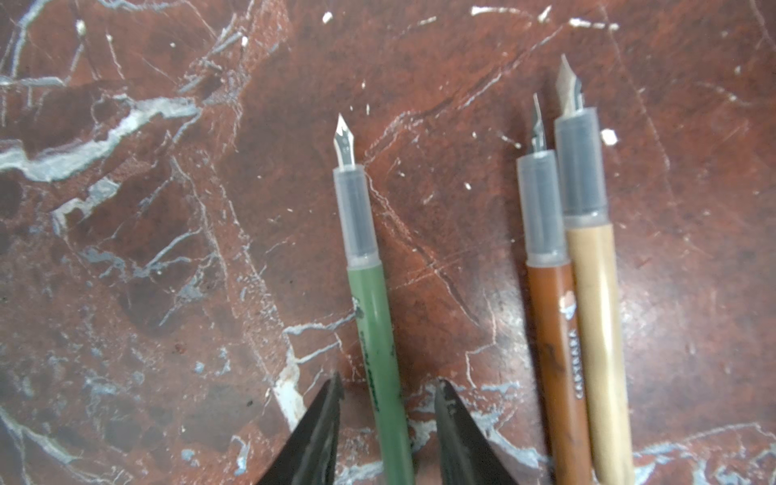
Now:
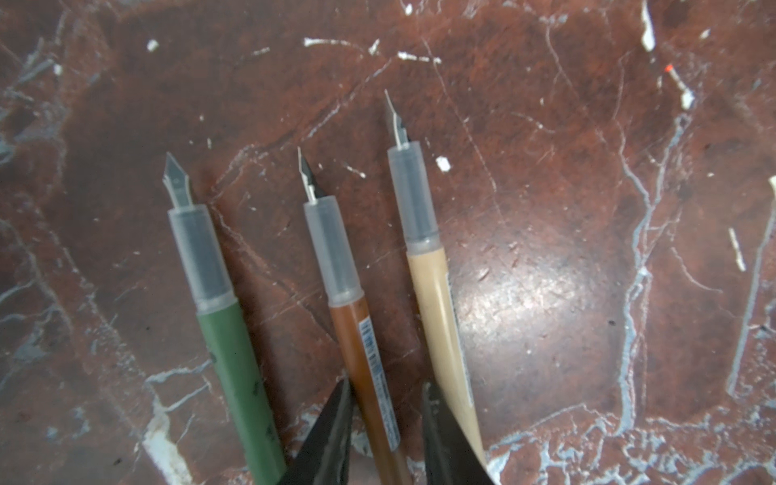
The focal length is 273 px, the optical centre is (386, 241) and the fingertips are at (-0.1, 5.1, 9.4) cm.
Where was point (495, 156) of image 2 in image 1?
[672, 130]
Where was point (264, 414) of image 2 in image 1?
[396, 378]
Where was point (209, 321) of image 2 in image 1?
[359, 277]
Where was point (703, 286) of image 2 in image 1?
out of view
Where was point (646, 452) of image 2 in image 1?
out of view
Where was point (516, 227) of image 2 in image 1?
[690, 210]
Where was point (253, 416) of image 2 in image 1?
[388, 377]
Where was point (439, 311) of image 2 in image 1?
[600, 293]
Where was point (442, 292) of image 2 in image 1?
[607, 272]
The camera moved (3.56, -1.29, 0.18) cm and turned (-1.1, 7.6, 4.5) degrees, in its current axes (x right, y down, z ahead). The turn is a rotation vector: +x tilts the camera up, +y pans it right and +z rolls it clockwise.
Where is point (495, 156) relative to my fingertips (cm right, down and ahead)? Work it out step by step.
Same point in image 1: (672, 130)
Lens distortion: small
Without the rotation = (672, 130) rotated by (1.1, -7.6, -4.5) degrees = (599, 118)
Parallax in x = 599 − 495 = 104 px
Pixels from centre = 599 − 386 = 213 px
Depth = (focal length × move right − pixels from centre × move ahead) / parallax = (273 × 3.56 − 213 × 0.18) / 104 = (971.88 − 38.34) / 104 = 933.54 / 104 = 9.0 cm
Right of the camera ≈ 3.6 cm
Down from the camera ≈ -2.6 cm
Offset = (right, down, depth) − fingertips = (3.6, -2.6, 9.0) − (-0.1, 5.1, 9.4) = (3.7, -7.7, -0.4) cm
Between the fingers? no
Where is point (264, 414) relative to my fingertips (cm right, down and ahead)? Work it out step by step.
Same point in image 1: (396, 378)
Lens distortion: small
Without the rotation = (396, 378) rotated by (1.1, -7.6, -4.5) degrees = (370, 372)
Parallax in x = 370 − 264 = 106 px
Pixels from centre = 370 − 386 = -16 px
Depth = (focal length × move right − pixels from centre × move ahead) / parallax = (273 × 3.56 − (-16) × 0.18) / 106 = (971.88 − (-2.88)) / 106 = 974.76 / 106 = 9.2 cm
Right of the camera ≈ -4.1 cm
Down from the camera ≈ 5.5 cm
Offset = (right, down, depth) − fingertips = (-4.1, 5.5, 9.2) − (-0.1, 5.1, 9.4) = (-4.0, 0.4, -0.2) cm
Between the fingers? maybe
